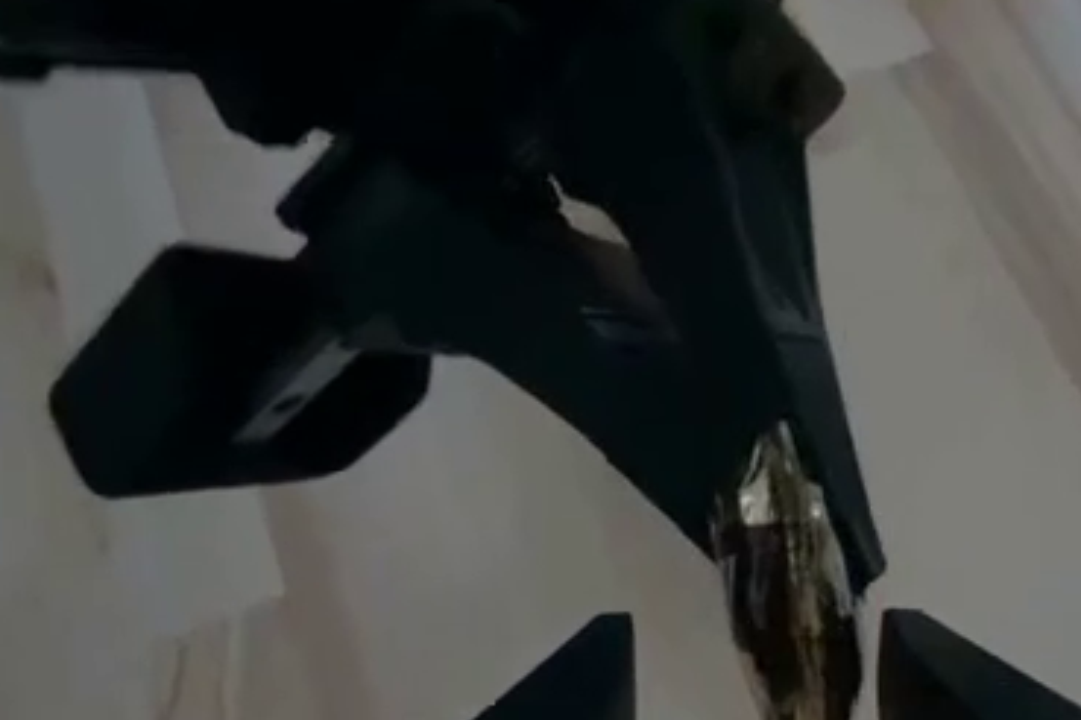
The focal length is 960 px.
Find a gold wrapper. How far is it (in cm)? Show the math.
Pixel: (774, 537)
Edge pixels: (734, 623), (847, 591)
Apparent size = sqrt((847 - 734)**2 + (623 - 591)**2) = 117 px
Actual size ~ 1.3 cm
Depth = focal length * actual size / apparent size = 960 * 1.3 / 117 = 10.7 cm
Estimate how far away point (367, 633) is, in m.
0.279
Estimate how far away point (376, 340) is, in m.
0.140
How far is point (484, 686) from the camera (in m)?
0.273
